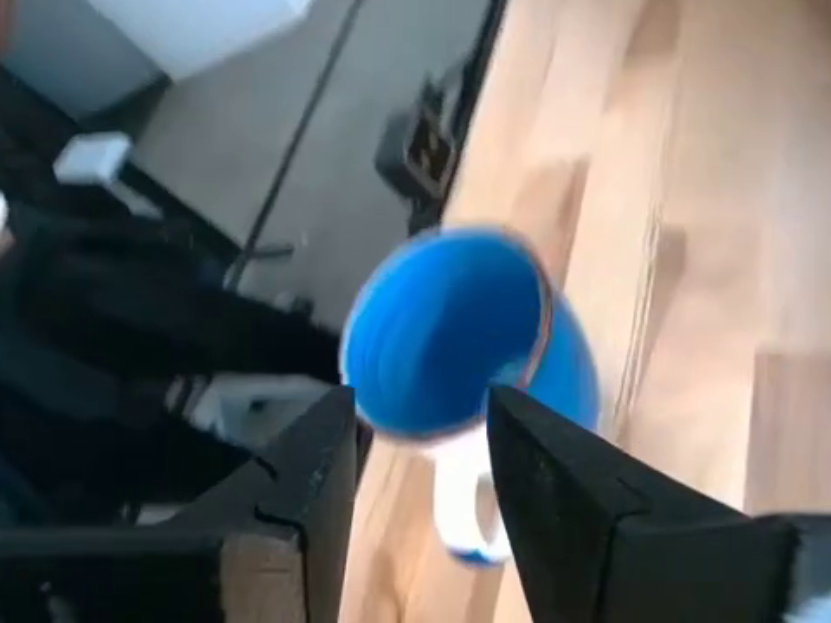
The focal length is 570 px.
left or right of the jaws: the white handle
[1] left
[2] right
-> [2]
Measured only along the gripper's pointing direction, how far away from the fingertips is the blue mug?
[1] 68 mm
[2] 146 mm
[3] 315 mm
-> [2]
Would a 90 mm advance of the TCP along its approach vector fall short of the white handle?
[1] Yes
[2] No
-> [2]
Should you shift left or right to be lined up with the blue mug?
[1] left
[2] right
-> [2]
